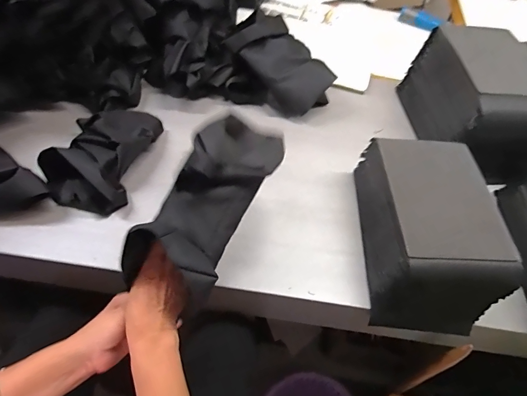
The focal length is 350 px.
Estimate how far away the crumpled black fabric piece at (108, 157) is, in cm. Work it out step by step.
Opposite edges: (53, 199), (160, 121)
True size ≈ 24.4 cm
Size in the image = √((160 − 53)² + (199 − 121)²) = 132 px
Distance from the camera = focal length × true size ÷ size in the image = 350 × 24.4 ÷ 132 = 64.7 cm
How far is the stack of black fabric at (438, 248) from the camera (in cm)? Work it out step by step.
Opposite edges: (438, 141), (438, 332)
True size ≈ 30.8 cm
Size in the image = 332 − 141 = 191 px
Distance from the camera = focal length × true size ÷ size in the image = 350 × 30.8 ÷ 191 = 56.4 cm
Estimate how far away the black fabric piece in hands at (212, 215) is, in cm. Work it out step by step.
Opposite edges: (280, 137), (183, 314)
True size ≈ 25.7 cm
Size in the image = √((280 − 183)² + (314 − 137)²) = 202 px
Distance from the camera = focal length × true size ÷ size in the image = 350 × 25.7 ÷ 202 = 44.5 cm
